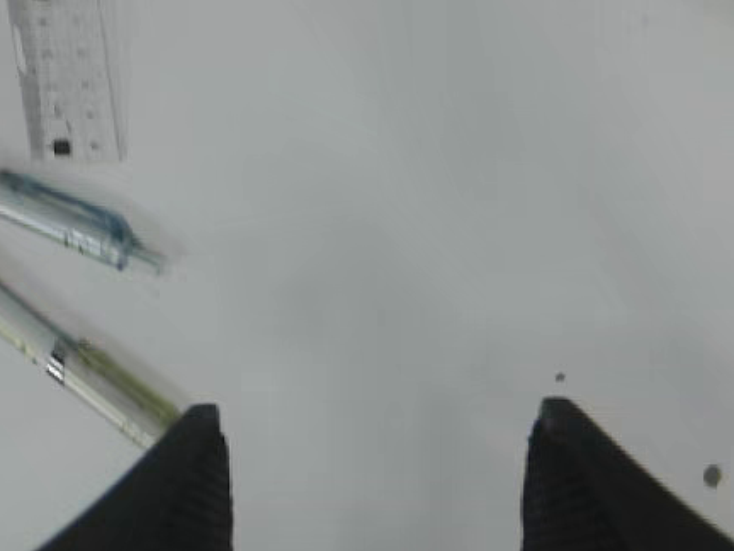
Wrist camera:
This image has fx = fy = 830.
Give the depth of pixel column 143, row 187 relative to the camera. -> 26.9 cm from the camera.
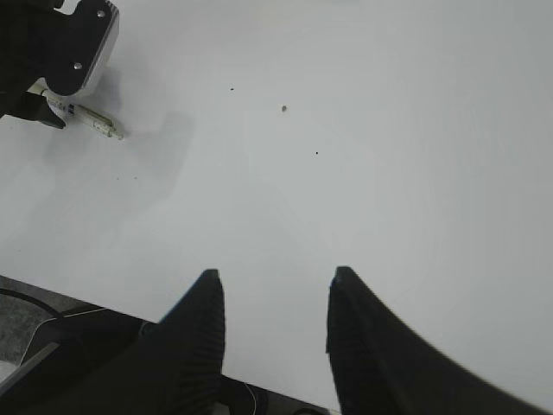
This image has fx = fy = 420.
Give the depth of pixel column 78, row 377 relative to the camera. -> 77.6 cm from the camera.
